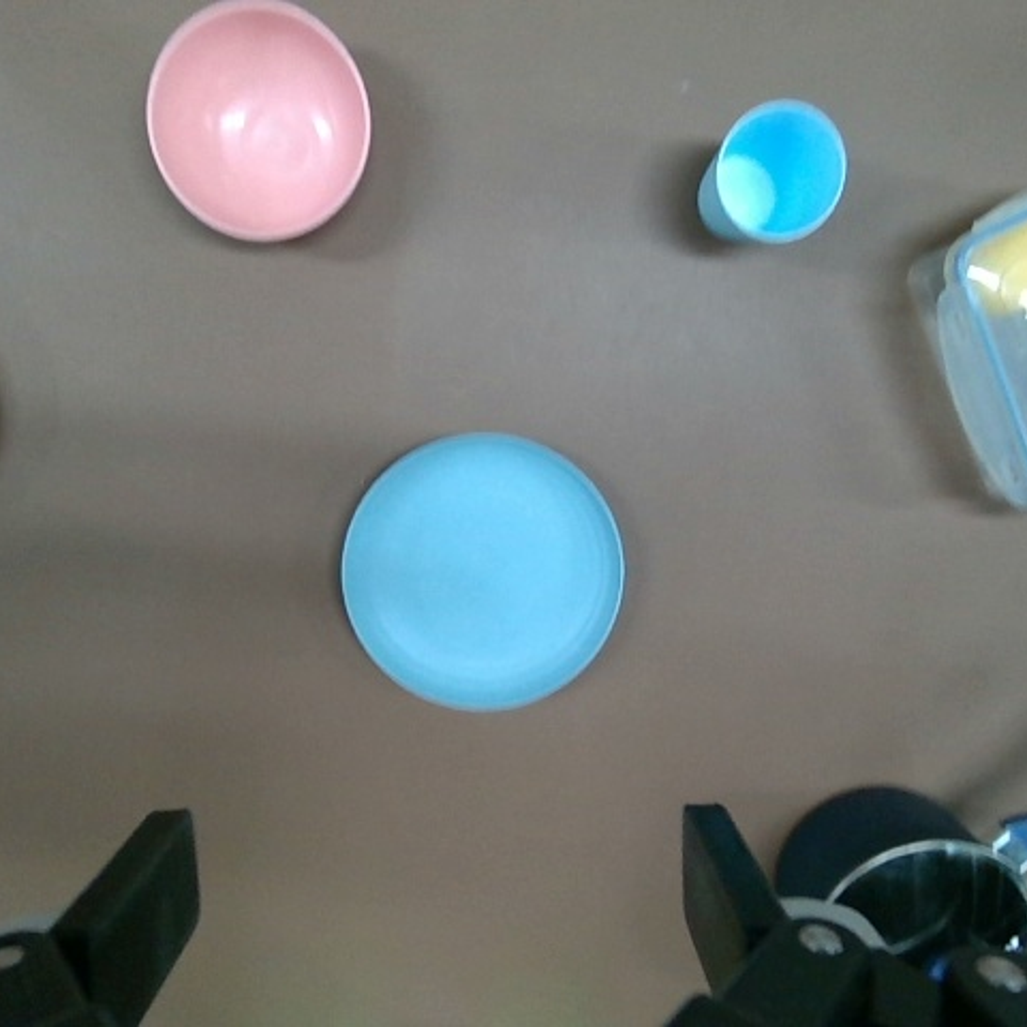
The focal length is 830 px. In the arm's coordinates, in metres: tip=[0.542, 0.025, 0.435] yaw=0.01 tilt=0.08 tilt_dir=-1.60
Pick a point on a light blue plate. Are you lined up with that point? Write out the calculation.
Light blue plate: pixel (482, 570)
Going straight down, the gripper lands at: (477, 484)
Offset right in the picture ≈ 0.002 m
Offset up in the picture ≈ -0.063 m
Picture right, in the arm's axes = (cos(yaw), sin(yaw)) = (cos(0.01), sin(0.01)) = (1.000, 0.010)
Picture up, in the arm's axes = (-sin(yaw), cos(yaw)) = (-0.010, 1.000)
Move = offset right × picture right + offset up × picture up = 0.002 × (1.000, 0.010) + (-0.063) × (-0.010, 1.000) = (0.003, -0.063) m
New position = tip + move = (0.542, 0.025) + (0.003, -0.063) = (0.545, -0.038) m
Distance to move = √(0.003² + (-0.063)²) = 0.063 m
Lined up (within 0.02 m)? 0.063 ≥ 0.02, so no
